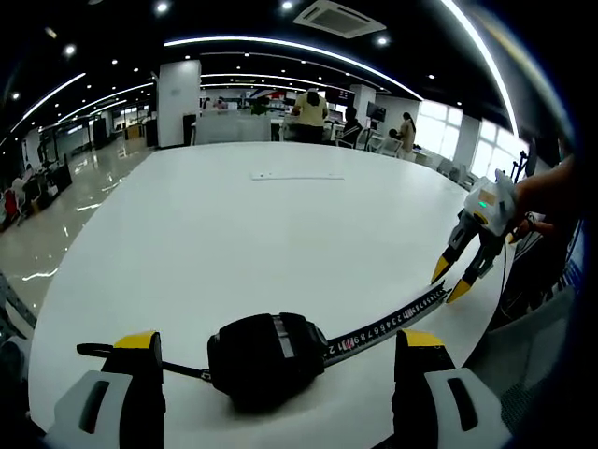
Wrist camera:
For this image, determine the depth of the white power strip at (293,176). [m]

About 0.573 metres.

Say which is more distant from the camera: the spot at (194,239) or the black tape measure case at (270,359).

The spot at (194,239) is further.

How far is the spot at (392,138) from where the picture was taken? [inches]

It's 143.3 inches away.

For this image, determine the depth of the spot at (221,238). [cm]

Roughly 30.4 centimetres.

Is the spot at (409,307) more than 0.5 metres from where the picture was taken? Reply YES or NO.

NO

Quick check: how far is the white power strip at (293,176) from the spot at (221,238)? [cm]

About 35.0 centimetres.

